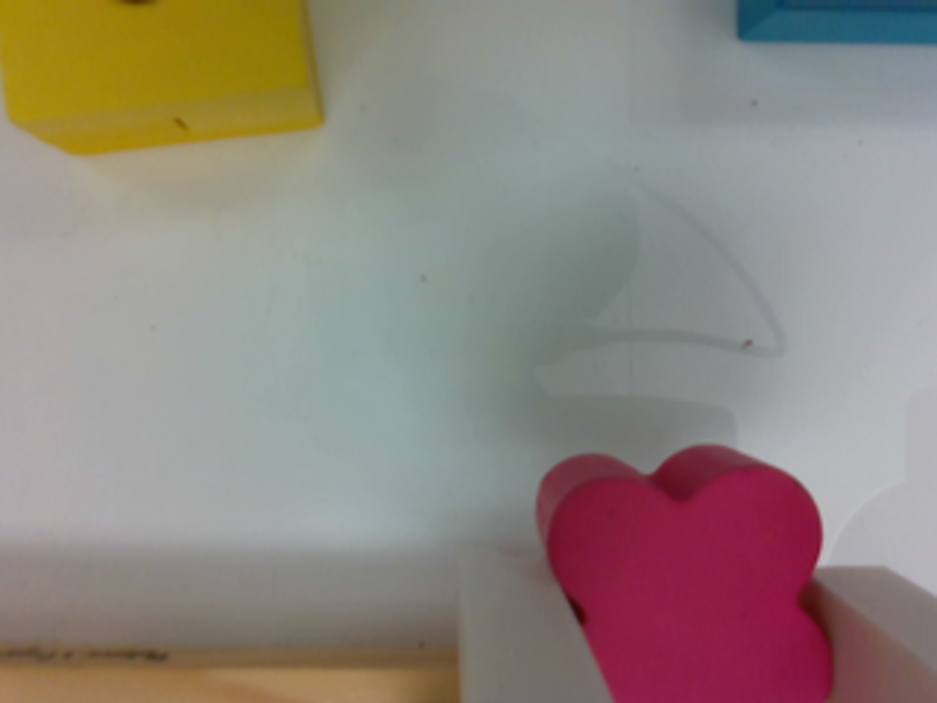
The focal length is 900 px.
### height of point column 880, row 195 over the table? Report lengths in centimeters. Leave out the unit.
0.0

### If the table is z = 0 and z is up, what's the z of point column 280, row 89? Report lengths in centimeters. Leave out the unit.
2.8

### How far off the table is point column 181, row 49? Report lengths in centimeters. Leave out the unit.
2.9

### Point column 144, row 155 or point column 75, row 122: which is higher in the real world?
point column 75, row 122

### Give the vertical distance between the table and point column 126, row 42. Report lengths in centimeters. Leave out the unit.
2.9

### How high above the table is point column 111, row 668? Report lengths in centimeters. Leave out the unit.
1.8

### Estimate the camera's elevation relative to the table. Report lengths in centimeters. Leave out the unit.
18.7

